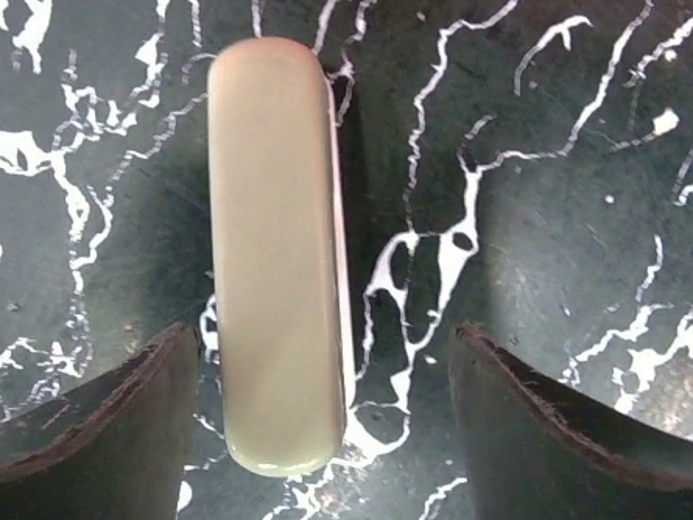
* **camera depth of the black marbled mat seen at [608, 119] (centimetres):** 17.6
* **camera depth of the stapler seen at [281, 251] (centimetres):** 13.9
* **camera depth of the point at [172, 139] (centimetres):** 18.5
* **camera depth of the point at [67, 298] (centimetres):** 19.4
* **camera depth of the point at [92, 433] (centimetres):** 8.4
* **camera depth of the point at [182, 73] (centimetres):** 18.2
